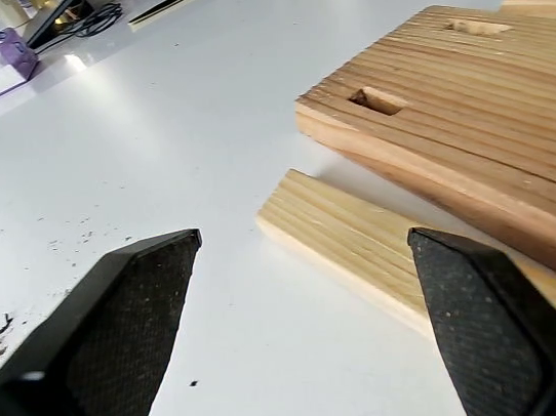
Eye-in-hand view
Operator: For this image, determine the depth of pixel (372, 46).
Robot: 21.8 centimeters
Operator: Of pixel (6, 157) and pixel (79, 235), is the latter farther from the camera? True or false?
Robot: false
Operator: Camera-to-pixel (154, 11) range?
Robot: 56.8 centimeters
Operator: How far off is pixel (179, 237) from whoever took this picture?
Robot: 8.7 centimeters
